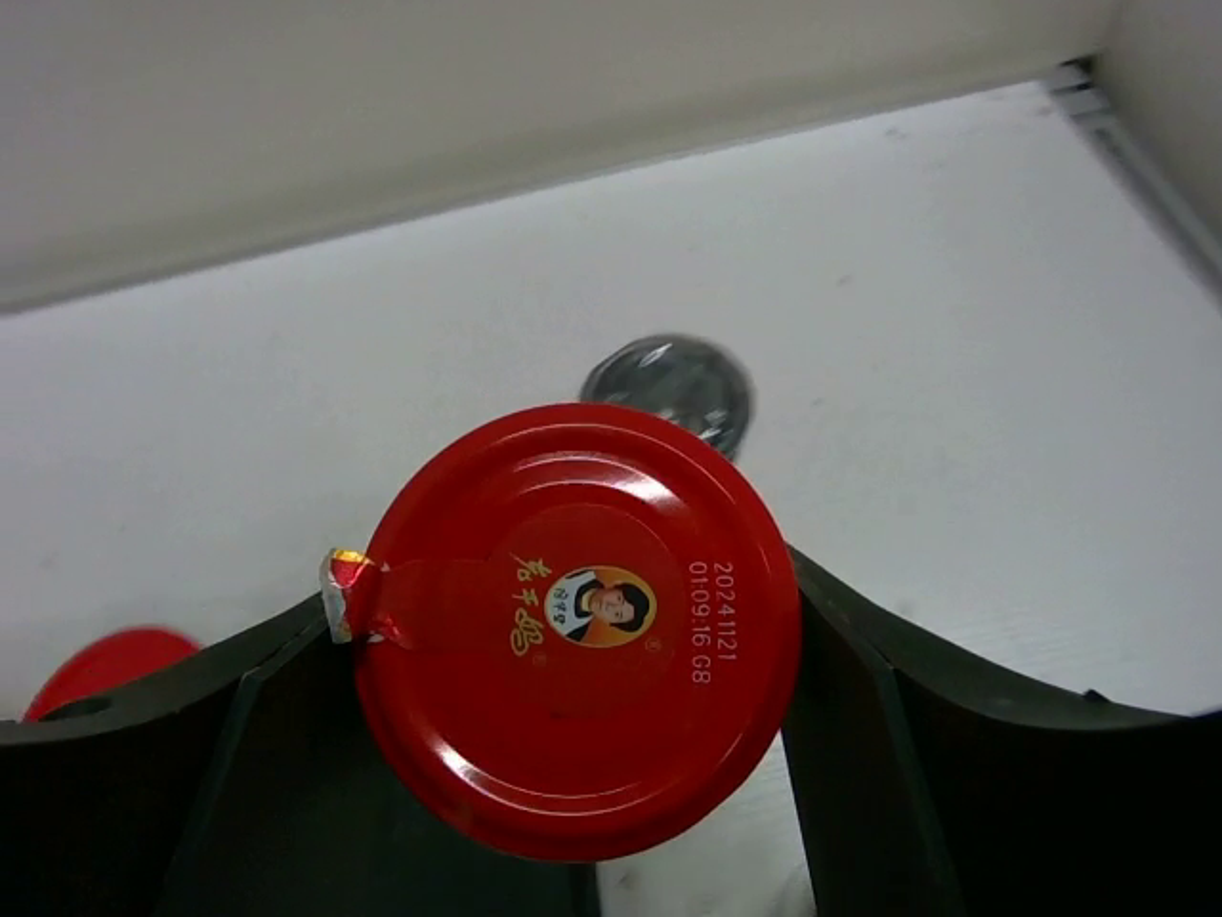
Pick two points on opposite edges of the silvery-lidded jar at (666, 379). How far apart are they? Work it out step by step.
True size ≈ 5.6 cm
Endpoints: (610, 356), (750, 413)
Size in the image = √((750 - 610)² + (413 - 356)²) = 151 px
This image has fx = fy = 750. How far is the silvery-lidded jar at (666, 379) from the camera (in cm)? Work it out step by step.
Depth = focal length · true size / size in the image = 750 · 5.6 / 151 = 27.8 cm
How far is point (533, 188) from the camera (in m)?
0.529
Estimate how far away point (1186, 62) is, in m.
0.470
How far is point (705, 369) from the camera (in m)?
0.270
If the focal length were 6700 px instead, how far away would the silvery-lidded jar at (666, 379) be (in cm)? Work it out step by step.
Depth = focal length · true size / size in the image = 6700 · 5.6 / 151 = 248.5 cm
